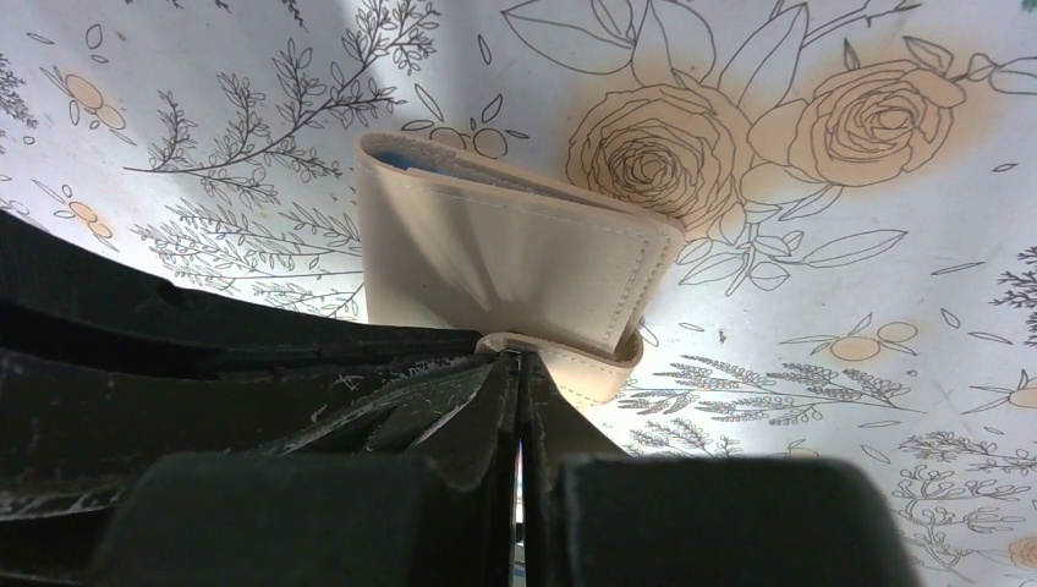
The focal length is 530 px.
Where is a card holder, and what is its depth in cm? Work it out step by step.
Pixel: (509, 256)
Opposite edges: (359, 214), (640, 318)
Apparent span = sqrt((640 - 359)**2 + (318 - 214)**2) = 300 px
True span ~ 7.5 cm
Depth = focal length * true span / apparent span = 530 * 7.5 / 300 = 13.2 cm
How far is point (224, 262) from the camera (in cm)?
18.7
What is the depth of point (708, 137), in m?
0.109
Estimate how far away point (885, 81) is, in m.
0.093
